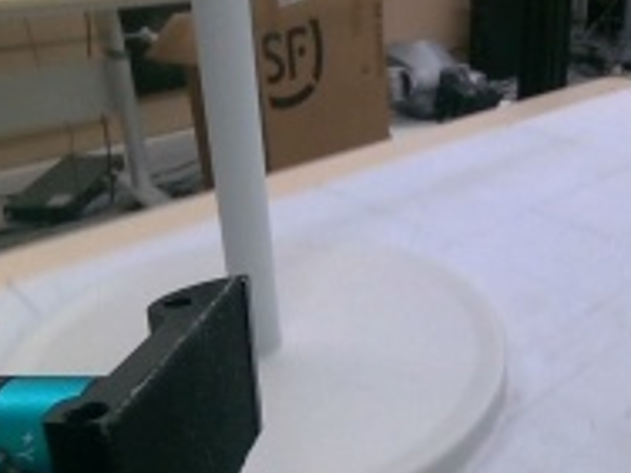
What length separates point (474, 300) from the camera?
336 millimetres

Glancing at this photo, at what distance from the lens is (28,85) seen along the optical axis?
1.97 m

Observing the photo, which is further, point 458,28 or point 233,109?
point 458,28

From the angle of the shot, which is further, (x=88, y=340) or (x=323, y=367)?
(x=88, y=340)

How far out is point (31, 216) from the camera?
86.88 inches

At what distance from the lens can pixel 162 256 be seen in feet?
1.40

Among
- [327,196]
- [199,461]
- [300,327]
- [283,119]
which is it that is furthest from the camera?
[283,119]

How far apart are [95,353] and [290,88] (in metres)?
1.72

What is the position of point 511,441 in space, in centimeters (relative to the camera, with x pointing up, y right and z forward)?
(-7.7, 7.3, 26.1)

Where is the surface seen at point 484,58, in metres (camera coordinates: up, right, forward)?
(0.825, 0.789, 3.349)

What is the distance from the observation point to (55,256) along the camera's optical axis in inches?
17.35

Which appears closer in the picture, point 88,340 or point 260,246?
point 260,246

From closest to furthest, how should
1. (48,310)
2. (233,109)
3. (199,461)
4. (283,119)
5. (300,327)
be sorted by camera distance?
(199,461)
(233,109)
(300,327)
(48,310)
(283,119)

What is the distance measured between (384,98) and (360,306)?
196.1 cm

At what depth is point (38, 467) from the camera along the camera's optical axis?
0.08 meters

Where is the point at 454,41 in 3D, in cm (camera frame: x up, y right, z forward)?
(93.7, 67.7, 351.0)

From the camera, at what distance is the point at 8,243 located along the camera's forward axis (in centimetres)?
207.9

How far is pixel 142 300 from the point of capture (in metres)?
0.36

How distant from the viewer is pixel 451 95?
8.994ft

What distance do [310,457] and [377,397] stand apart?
40 millimetres

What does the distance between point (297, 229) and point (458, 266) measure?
0.11 m

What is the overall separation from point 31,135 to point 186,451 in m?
2.73

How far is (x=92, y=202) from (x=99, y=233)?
6.216 feet
